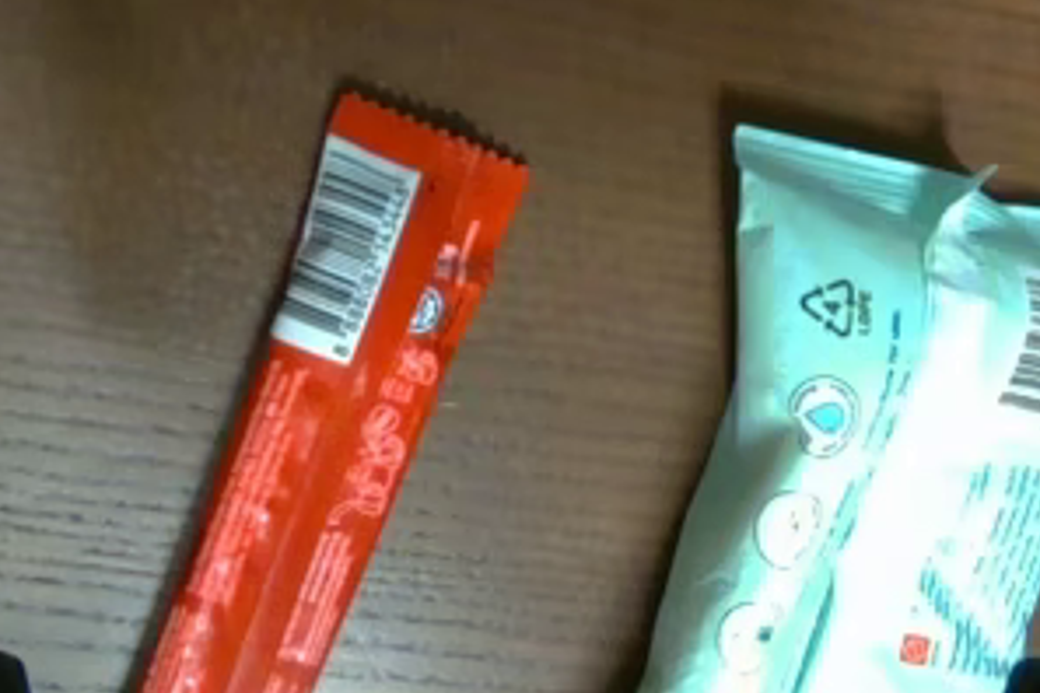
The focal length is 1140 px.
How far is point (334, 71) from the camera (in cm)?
18.2
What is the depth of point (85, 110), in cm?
17.5
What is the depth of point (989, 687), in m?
0.207
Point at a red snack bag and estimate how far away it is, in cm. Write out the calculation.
Location: (411, 201)
Edges: (206, 524), (360, 582)
Span in the image = sqrt((360 - 206)**2 + (582 - 524)**2) = 165 px
True span ~ 2.7 cm
Depth = focal length * true span / span in the image = 1140 * 2.7 / 165 = 18.7 cm
